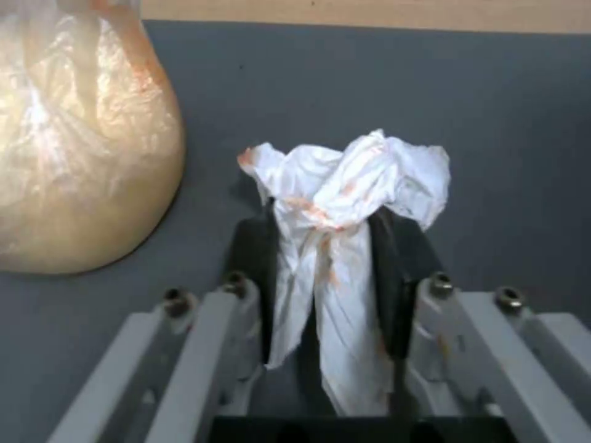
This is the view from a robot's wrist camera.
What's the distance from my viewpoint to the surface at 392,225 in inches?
Roughly 4.0 inches.

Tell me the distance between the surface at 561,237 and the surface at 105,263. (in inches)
Roughly 7.1 inches.

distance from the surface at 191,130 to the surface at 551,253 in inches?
Roughly 6.4 inches.

